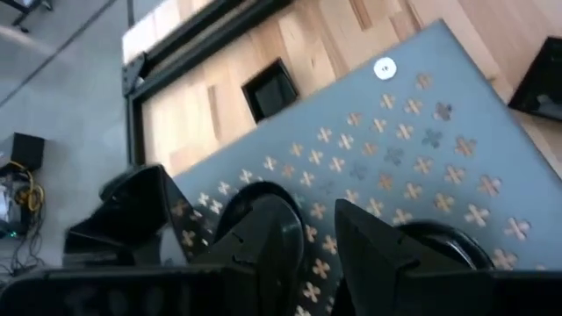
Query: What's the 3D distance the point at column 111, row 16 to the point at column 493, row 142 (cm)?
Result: 316.4
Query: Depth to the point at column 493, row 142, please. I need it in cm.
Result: 10.3
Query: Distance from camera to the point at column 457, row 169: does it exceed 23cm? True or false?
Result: False.
